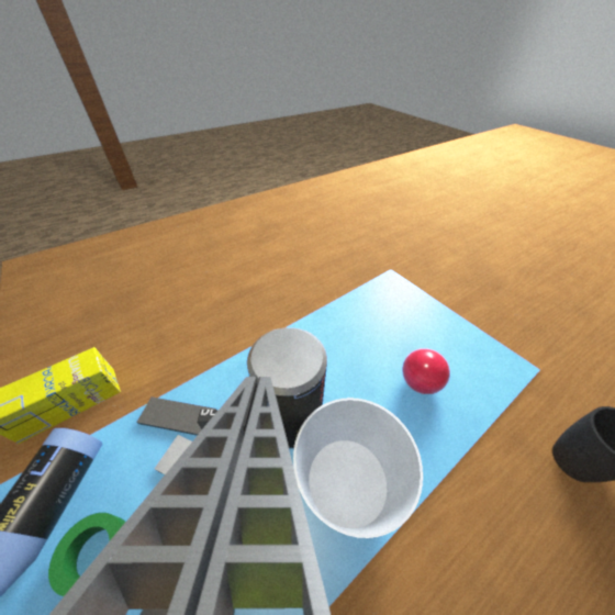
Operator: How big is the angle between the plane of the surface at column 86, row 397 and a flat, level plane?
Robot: 90 degrees
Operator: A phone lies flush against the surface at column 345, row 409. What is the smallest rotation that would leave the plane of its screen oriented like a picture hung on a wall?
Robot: 9 degrees
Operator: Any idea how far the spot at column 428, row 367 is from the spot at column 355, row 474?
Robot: 133 millimeters
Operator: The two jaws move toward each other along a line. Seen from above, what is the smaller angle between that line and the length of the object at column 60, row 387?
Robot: 37 degrees
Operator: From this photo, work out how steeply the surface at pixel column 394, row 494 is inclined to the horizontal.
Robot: 80 degrees
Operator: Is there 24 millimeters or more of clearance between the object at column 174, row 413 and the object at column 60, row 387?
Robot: yep
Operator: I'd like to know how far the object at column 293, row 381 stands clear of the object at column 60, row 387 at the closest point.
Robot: 173 millimeters
